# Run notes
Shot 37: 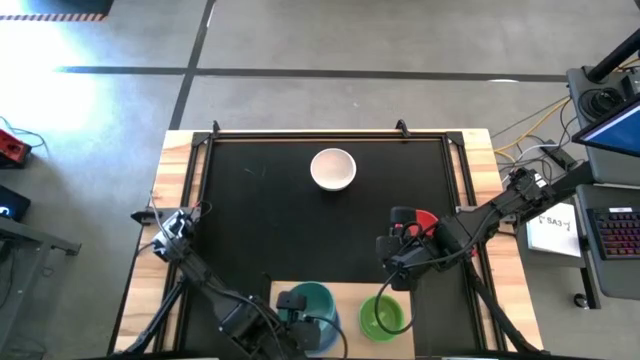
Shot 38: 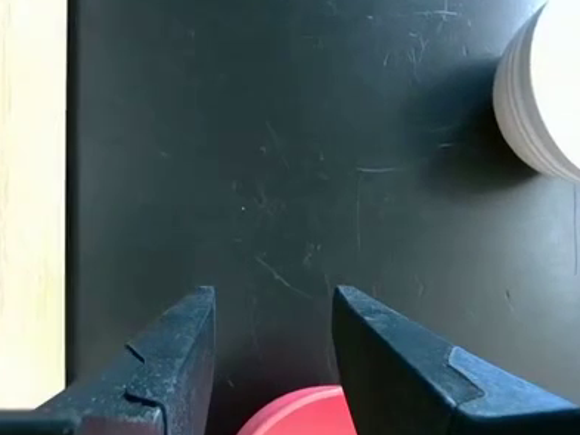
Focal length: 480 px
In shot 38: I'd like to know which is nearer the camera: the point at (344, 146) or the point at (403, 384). the point at (403, 384)
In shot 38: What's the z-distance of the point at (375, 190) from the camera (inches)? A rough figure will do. ~14in
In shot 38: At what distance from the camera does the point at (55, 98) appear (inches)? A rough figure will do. ~10in
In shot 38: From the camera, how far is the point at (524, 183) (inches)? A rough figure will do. ~16in
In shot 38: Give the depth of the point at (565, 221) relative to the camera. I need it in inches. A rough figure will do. ~17in
